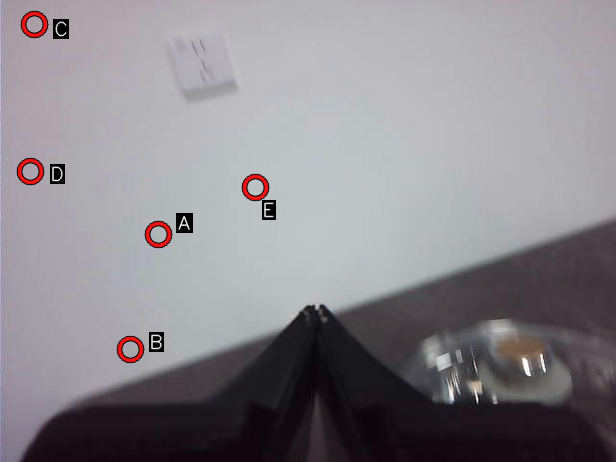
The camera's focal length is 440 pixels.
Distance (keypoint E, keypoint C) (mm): 389
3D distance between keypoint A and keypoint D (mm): 203
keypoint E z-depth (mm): 766
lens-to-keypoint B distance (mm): 782
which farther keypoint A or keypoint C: keypoint A
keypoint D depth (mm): 652
